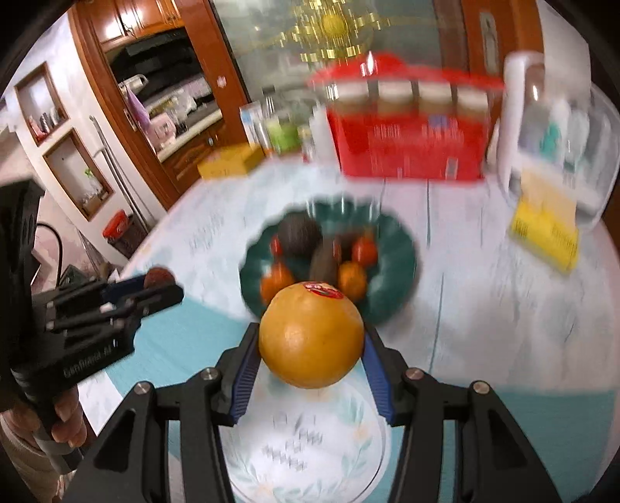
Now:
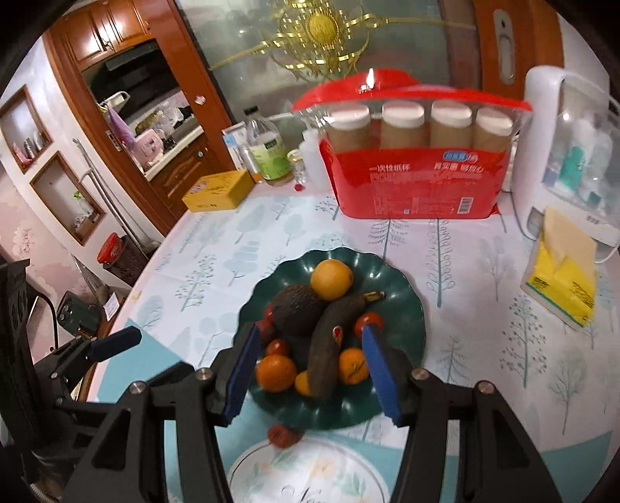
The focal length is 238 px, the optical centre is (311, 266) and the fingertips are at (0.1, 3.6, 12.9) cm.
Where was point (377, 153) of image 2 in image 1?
[374, 120]
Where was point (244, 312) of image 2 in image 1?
[252, 249]
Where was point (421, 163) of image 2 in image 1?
[411, 128]
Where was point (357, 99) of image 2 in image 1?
[359, 79]
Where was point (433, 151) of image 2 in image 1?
[421, 119]
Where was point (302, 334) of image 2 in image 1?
[303, 254]
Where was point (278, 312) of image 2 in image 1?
[282, 241]
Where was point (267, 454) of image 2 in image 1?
[262, 379]
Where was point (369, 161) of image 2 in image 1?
[367, 126]
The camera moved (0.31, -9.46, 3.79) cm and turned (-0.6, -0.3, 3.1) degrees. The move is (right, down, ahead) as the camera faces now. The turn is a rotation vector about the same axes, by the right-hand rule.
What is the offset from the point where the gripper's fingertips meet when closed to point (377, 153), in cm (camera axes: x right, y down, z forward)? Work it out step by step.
In image 1: (374, 120)
Lens distortion: too large to triangulate
Estimated depth ~ 26.5 cm
Right of the camera ~ 8.3 cm
Down from the camera ~ -14.1 cm
From the fingertips = (right, down, depth) - fingertips = (8.3, -14.1, 26.5) - (0.1, 3.6, 12.9) = (8.2, -17.7, 13.6) cm
Between the fingers? no
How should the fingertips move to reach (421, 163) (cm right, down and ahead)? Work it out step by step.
In image 1: (411, 128)
Lens distortion: too large to triangulate
Estimated depth ~ 26.2 cm
Right of the camera ~ 14.3 cm
Down from the camera ~ -13.4 cm
From the fingertips = (right, down, depth) - fingertips = (14.3, -13.4, 26.2) - (0.1, 3.6, 12.9) = (14.2, -17.0, 13.3) cm
Between the fingers? no
